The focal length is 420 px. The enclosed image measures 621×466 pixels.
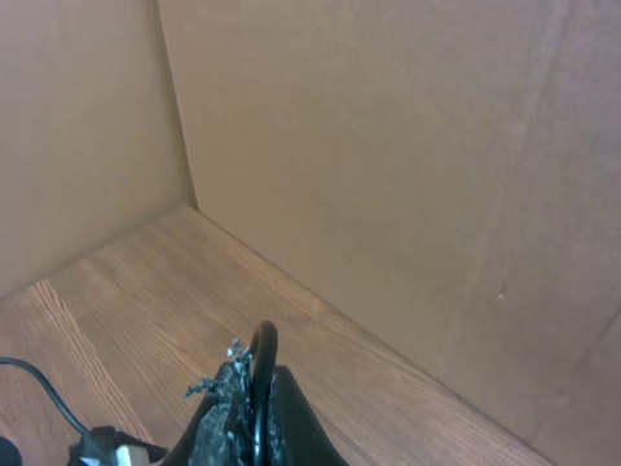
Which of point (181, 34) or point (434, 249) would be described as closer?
point (434, 249)

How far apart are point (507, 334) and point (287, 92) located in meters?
0.435

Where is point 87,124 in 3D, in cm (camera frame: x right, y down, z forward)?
(-45.9, -22.3, 81.6)

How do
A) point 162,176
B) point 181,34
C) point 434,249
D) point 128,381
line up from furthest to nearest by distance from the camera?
point 162,176
point 181,34
point 128,381
point 434,249

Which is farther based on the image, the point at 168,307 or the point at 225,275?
the point at 225,275

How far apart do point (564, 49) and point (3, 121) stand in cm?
83.4

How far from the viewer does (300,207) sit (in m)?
0.729

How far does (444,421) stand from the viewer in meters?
0.631

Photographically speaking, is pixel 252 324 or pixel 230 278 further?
pixel 230 278

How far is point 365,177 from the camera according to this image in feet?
1.924

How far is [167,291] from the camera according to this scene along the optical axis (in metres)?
0.842

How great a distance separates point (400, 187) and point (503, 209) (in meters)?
0.128

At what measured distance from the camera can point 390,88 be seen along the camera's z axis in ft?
1.613

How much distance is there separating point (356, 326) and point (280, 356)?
14.7 cm

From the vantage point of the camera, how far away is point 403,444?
0.604 m

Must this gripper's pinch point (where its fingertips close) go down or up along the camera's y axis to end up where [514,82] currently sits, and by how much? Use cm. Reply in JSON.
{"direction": "up", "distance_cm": 17.1}

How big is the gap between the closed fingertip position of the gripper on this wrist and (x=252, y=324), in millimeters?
698

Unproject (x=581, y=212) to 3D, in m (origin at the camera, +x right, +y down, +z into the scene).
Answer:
(0.249, -0.019, 0.414)

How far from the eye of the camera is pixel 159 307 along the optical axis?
2.650 ft

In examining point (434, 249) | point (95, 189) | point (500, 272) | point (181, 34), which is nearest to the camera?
point (500, 272)

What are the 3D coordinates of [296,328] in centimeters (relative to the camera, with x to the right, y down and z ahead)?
(-2.6, 17.2, 76.6)

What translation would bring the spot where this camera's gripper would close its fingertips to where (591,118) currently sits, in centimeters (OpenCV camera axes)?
(24.2, -12.9, 27.7)

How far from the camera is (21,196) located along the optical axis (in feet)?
2.558

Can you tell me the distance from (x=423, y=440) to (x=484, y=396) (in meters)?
0.107

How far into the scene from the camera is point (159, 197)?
1.029 meters

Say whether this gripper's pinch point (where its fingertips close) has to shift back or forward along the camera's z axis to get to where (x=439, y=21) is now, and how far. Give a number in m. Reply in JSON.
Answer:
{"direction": "forward", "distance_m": 0.321}

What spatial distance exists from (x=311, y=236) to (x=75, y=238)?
1.838 feet
